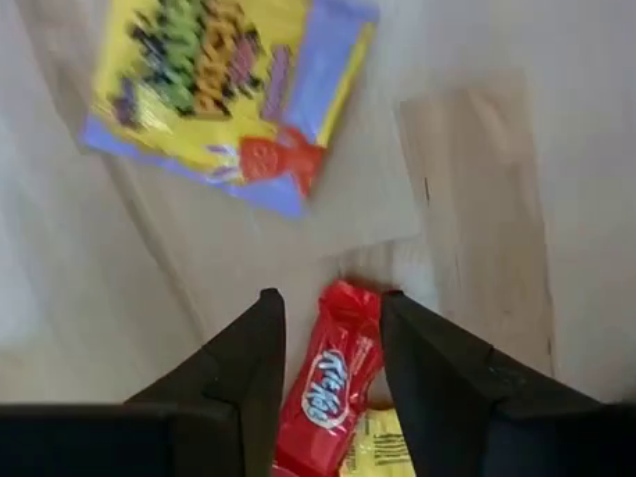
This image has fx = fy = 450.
The forward distance from the fingertips along the approach axis to the red candy @ (328, 380) is 2.2 in.
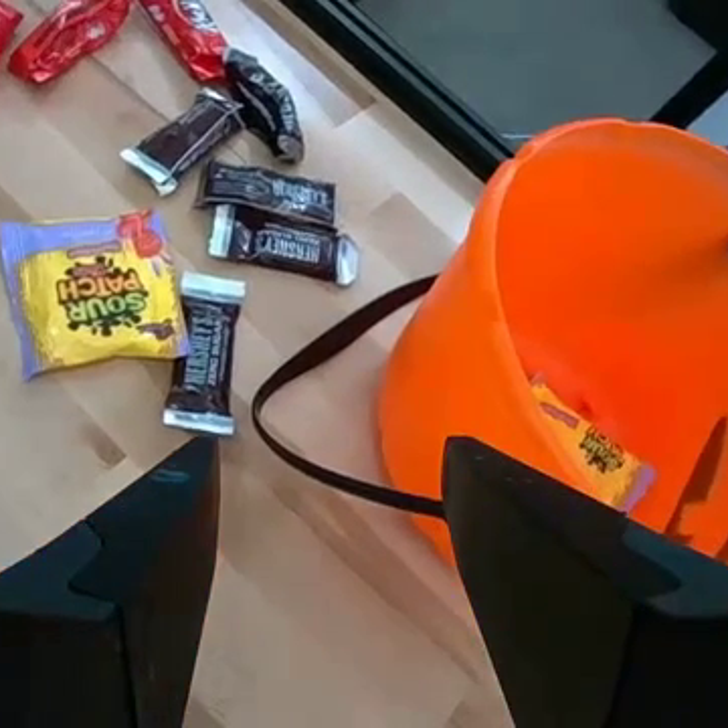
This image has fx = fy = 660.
The forward distance from the fingertips along the approach axis to the orange bucket @ (654, 346) is 7.9 in.
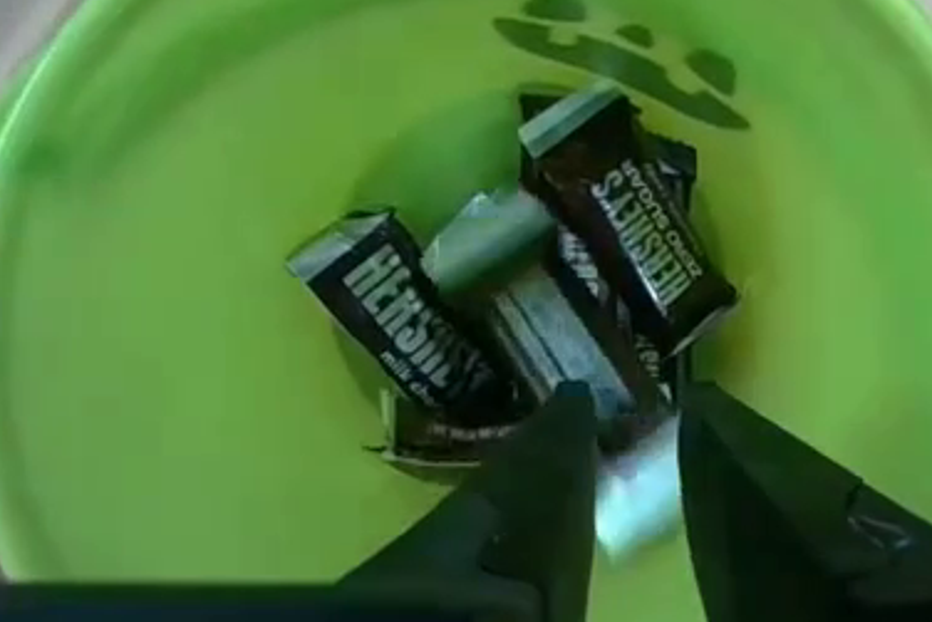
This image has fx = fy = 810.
The forward distance from the fingertips along the approach axis to the green bucket @ (164, 345) is 1.3 in.
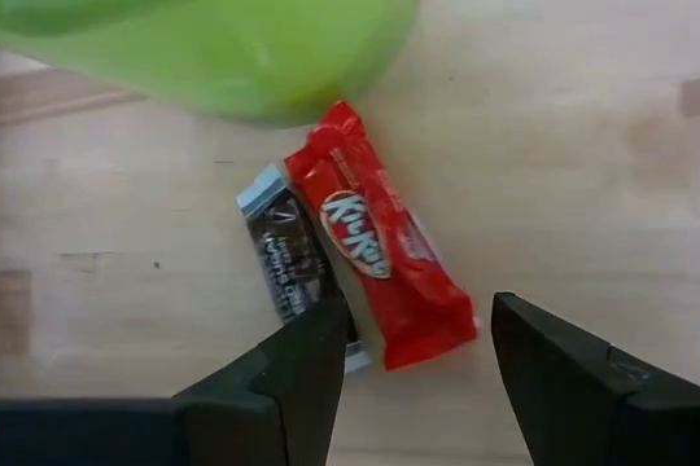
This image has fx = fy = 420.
The forward distance from the fingertips along the approach axis to the red KitKat candy @ (377, 253) is 1.2 in.
